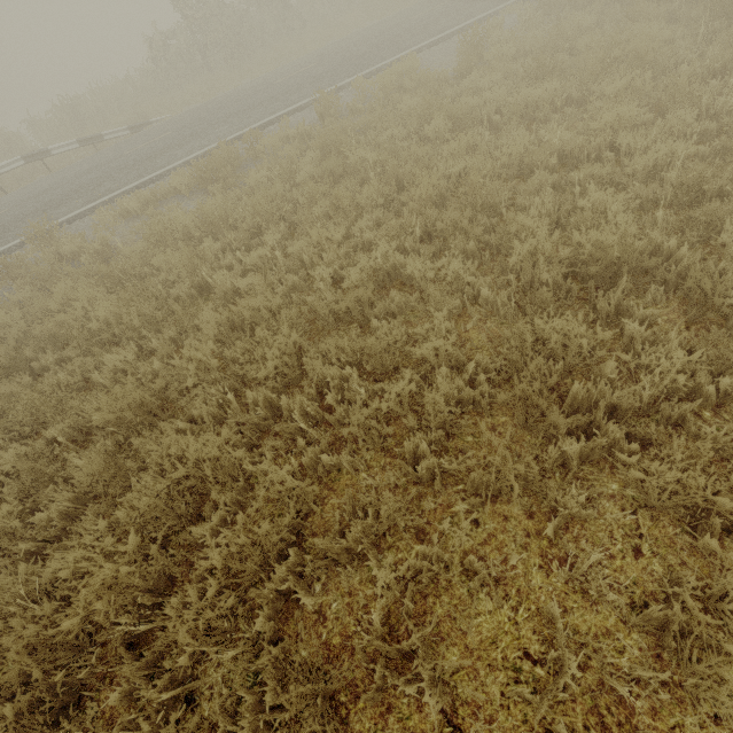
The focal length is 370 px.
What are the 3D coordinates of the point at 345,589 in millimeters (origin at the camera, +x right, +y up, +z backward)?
(-149, -1618, -2671)

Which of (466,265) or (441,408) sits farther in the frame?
(466,265)

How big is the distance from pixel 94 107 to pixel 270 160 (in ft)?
59.2

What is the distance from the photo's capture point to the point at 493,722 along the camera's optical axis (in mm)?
2097

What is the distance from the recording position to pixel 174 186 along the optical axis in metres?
8.85

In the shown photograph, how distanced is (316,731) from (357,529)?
3.56ft

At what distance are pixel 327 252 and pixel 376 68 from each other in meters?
9.81

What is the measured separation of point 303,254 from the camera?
17.2 feet

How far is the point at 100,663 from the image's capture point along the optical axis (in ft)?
9.44

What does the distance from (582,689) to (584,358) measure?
2452 millimetres

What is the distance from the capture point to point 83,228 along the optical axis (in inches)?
372

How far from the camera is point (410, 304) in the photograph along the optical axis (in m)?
4.40

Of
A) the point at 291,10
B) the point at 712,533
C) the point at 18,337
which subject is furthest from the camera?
the point at 291,10

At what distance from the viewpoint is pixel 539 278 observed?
3909 mm

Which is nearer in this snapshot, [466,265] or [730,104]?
[466,265]

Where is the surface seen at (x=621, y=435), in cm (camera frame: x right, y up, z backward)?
(178, -48, -256)

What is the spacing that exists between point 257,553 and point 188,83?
2459 cm

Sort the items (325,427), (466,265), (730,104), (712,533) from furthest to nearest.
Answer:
(730,104)
(466,265)
(325,427)
(712,533)

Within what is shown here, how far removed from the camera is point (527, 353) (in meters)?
3.19

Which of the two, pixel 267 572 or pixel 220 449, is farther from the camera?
pixel 220 449

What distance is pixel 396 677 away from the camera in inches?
88.7

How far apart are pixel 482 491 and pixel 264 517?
189cm

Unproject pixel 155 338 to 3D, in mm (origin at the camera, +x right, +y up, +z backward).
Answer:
(-2931, 382, -5107)
